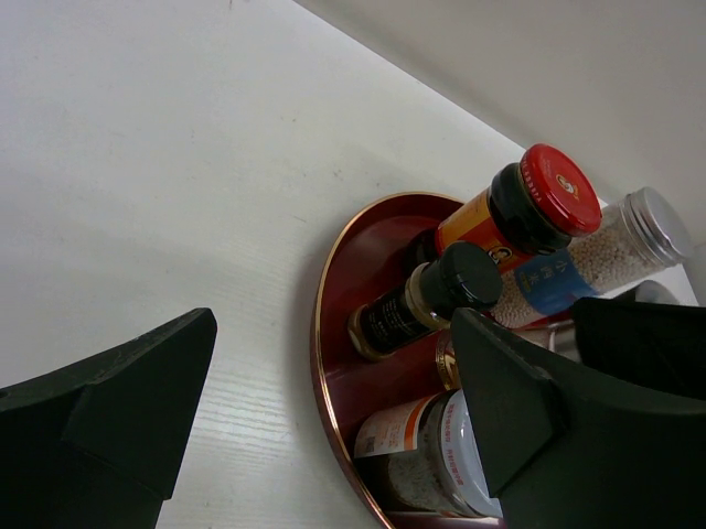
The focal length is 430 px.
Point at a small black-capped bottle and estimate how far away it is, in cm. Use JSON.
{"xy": [461, 278], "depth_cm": 22.0}
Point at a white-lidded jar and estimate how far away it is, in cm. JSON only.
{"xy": [641, 239], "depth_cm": 28.7}
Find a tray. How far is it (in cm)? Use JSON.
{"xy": [354, 386], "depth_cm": 28.4}
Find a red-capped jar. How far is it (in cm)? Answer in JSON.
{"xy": [537, 204], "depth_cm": 25.3}
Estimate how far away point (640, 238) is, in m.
0.29
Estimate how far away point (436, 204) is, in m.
0.39
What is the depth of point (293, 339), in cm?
27.9
